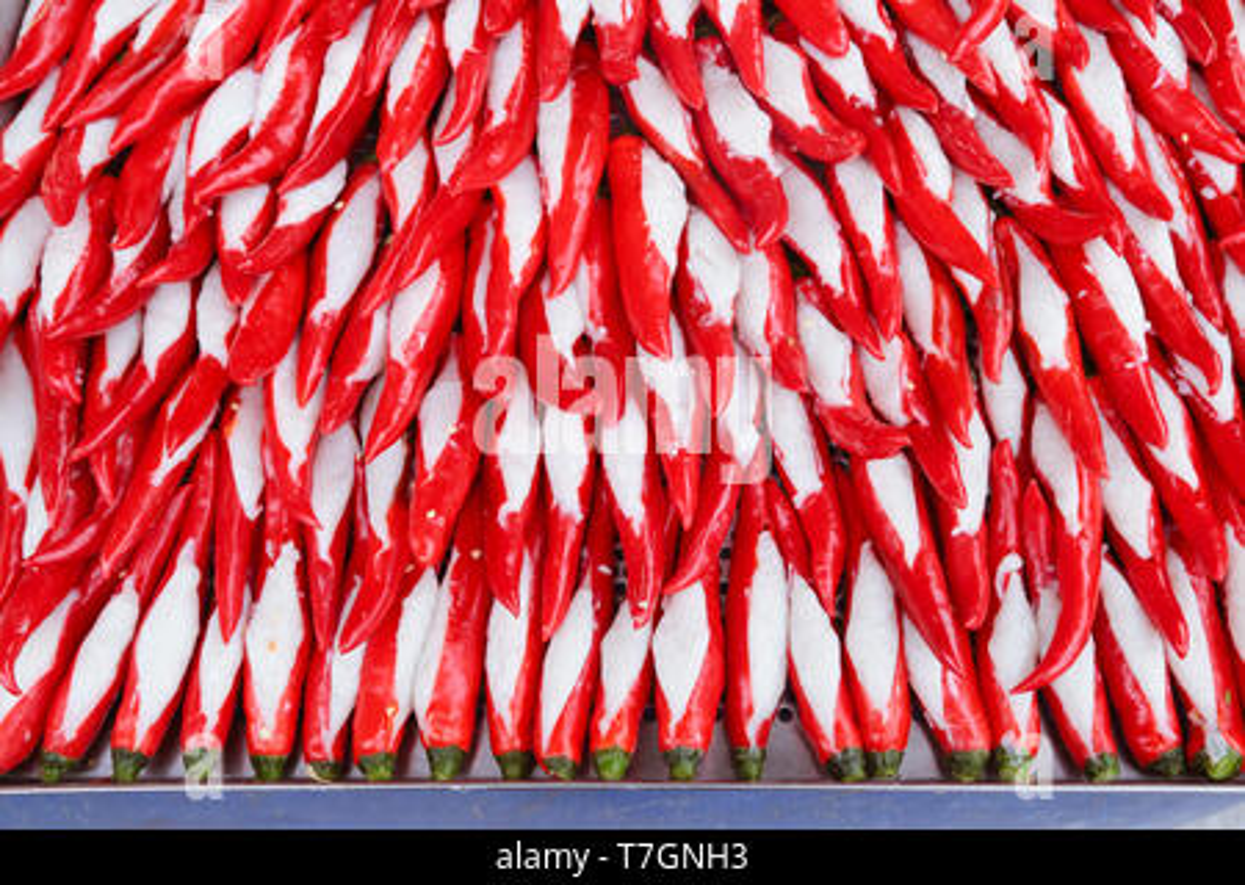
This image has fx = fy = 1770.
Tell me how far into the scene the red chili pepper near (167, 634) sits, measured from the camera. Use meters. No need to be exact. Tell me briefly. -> Roughly 0.58 metres from the viewpoint.
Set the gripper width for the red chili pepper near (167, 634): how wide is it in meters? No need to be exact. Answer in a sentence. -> That'd be about 0.02 metres.
